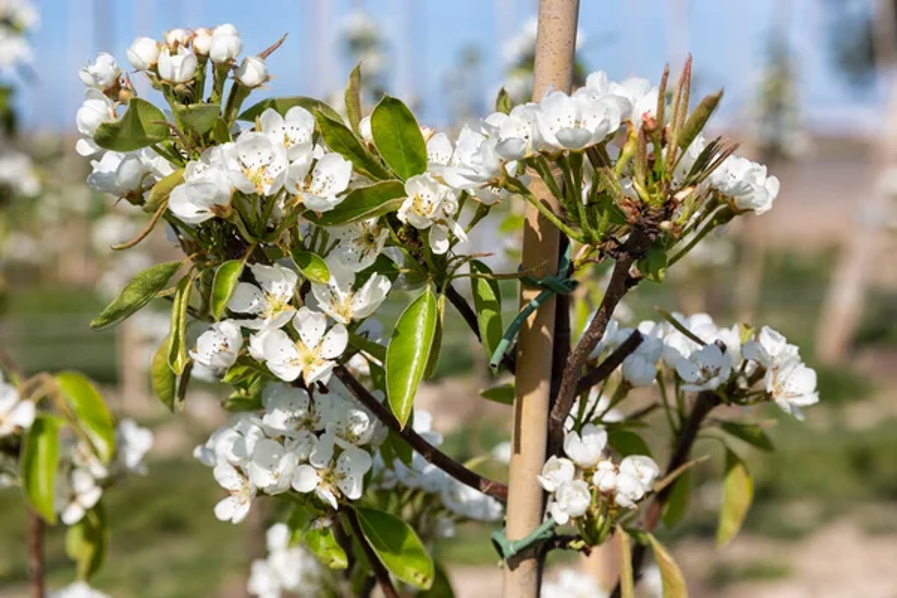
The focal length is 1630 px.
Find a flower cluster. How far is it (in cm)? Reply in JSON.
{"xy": [718, 362], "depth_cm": 68.9}
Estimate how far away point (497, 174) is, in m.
0.602
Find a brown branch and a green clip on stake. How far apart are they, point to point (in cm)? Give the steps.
Brown branch: pixel (585, 352), depth ≈ 64.1 cm
Green clip on stake: pixel (534, 304), depth ≈ 64.9 cm
Offset in the image plane ≈ 2.7 cm
Depth offset = 64.9 - 64.1 = 0.8 cm
Total distance = √(offset in the image plane² + depth offset²) = √(2.7² + 0.8²) = 2.8 cm
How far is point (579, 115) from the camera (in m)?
0.590
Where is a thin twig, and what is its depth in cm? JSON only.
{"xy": [420, 441], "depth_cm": 66.9}
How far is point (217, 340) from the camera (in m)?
0.624
